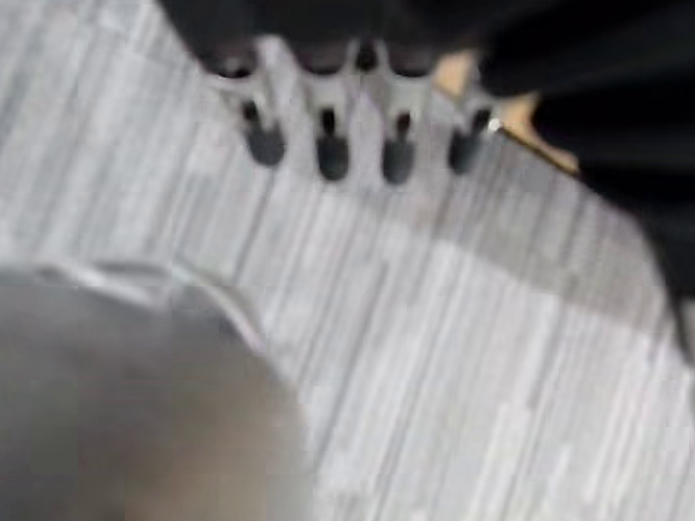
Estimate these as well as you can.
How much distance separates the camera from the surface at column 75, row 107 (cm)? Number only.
47.6
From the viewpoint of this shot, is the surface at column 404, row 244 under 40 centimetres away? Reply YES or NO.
NO
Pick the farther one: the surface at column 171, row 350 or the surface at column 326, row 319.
surface at column 326, row 319
